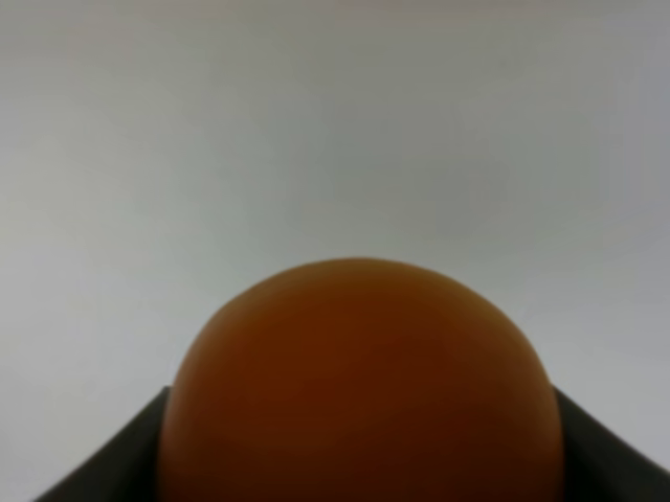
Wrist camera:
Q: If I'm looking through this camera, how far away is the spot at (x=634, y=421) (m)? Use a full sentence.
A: The camera is separated from the spot at (x=634, y=421) by 0.102 m.
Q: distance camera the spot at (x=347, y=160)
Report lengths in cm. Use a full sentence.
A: The distance from the camera to the spot at (x=347, y=160) is 20.4 cm.
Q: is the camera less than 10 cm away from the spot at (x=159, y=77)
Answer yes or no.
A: no
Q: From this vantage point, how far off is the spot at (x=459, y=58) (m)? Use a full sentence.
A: In this image, the depth of the spot at (x=459, y=58) is roughly 0.196 m.
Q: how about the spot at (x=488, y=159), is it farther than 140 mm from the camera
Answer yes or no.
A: yes
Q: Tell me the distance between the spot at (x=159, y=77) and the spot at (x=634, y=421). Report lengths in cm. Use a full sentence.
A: The segment joining the spot at (x=159, y=77) and the spot at (x=634, y=421) has a length of 16.5 cm.
